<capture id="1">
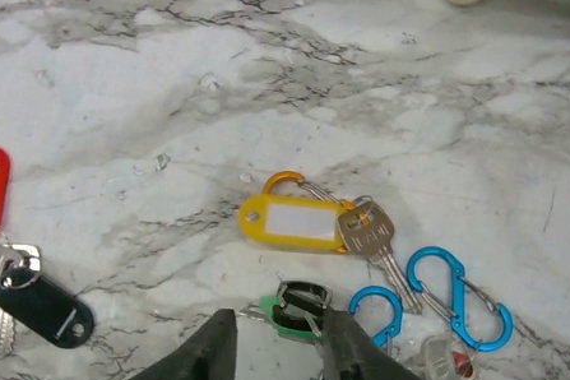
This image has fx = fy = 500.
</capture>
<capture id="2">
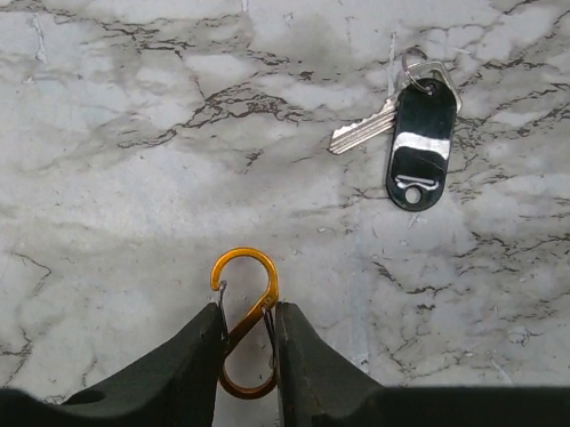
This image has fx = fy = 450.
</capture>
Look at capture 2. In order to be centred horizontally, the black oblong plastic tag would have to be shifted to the left.
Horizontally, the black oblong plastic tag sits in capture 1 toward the left.
